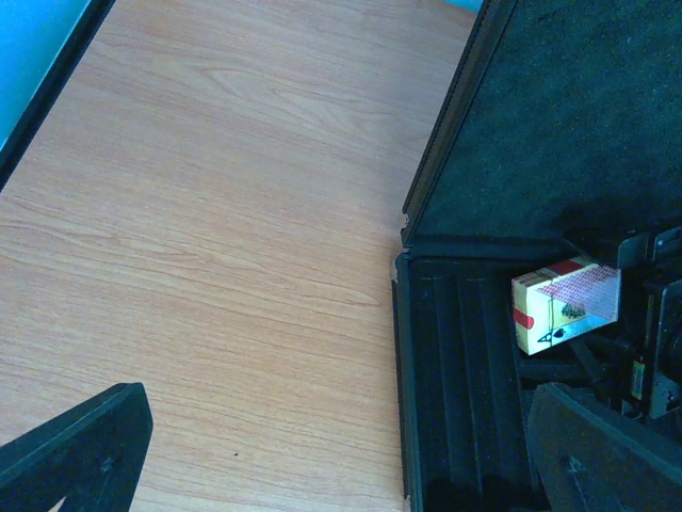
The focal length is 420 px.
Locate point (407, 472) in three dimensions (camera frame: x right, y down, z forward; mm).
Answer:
(53, 159, 308)

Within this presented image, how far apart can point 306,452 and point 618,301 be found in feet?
0.92

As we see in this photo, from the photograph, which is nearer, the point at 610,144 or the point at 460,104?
the point at 460,104

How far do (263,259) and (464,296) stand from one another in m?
0.17

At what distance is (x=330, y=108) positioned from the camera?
16.22 inches

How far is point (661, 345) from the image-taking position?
0.828ft

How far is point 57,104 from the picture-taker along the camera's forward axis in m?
0.36

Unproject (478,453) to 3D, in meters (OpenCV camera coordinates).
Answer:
(0.109, 0.149, 0.316)

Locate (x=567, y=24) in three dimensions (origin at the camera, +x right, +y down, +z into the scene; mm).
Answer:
(115, -117, 206)

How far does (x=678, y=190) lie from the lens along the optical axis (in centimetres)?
32.8

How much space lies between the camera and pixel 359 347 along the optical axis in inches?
13.56

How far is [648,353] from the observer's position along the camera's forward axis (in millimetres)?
259

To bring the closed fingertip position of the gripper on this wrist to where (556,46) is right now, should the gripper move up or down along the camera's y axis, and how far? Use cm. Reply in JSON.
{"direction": "up", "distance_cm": 14.5}

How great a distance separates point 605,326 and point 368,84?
0.32m

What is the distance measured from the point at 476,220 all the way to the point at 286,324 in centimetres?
17.4

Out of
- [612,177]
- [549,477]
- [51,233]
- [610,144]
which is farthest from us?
[51,233]

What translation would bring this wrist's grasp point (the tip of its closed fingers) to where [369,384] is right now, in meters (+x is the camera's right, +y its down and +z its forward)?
(0.025, 0.067, 0.241)

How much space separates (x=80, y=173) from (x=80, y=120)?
53 mm

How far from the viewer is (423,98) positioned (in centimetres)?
43.6

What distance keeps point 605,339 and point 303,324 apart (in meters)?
0.24

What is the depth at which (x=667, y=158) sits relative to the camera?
296mm

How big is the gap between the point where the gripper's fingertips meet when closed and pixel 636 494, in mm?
55

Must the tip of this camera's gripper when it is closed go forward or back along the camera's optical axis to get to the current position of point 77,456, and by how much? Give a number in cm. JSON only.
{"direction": "back", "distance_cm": 2.6}

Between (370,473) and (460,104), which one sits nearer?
(460,104)

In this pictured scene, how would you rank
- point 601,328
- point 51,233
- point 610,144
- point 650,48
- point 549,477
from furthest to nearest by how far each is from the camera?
point 601,328, point 51,233, point 610,144, point 650,48, point 549,477

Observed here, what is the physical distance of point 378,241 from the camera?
14.84 inches

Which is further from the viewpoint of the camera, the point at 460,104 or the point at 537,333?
the point at 537,333
